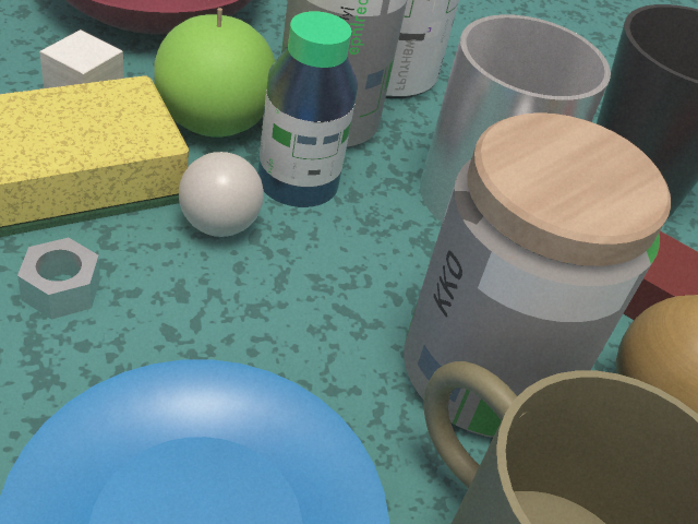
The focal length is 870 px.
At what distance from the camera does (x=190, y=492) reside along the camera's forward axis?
34.1cm

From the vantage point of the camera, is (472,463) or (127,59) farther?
(127,59)

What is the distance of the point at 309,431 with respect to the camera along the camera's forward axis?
14.17 inches

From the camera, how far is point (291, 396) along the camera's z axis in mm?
368

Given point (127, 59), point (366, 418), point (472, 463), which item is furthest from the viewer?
point (127, 59)

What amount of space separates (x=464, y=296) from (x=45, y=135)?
0.228 metres

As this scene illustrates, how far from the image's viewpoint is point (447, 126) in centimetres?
45.5

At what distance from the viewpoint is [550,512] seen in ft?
1.183

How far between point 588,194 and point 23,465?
0.765 ft

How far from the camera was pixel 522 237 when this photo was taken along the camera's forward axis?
309 millimetres

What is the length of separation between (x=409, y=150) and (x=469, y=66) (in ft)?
0.352

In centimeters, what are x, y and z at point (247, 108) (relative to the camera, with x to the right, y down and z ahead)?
(-5.6, -8.4, 47.6)

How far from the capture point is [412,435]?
38.2 centimetres

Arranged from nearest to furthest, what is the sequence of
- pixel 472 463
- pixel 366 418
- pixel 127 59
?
pixel 472 463
pixel 366 418
pixel 127 59

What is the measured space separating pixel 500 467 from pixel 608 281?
0.083 metres

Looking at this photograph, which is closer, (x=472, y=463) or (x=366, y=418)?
(x=472, y=463)

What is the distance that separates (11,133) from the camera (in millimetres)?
425

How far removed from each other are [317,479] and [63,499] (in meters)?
0.098

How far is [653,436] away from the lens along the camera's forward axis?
321 millimetres

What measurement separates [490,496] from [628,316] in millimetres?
204

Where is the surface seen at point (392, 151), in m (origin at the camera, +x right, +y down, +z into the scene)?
(0.026, -0.067, 0.524)

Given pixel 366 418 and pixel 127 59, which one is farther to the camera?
pixel 127 59

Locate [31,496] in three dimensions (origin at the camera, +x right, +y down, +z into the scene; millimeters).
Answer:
(-118, 87, 320)
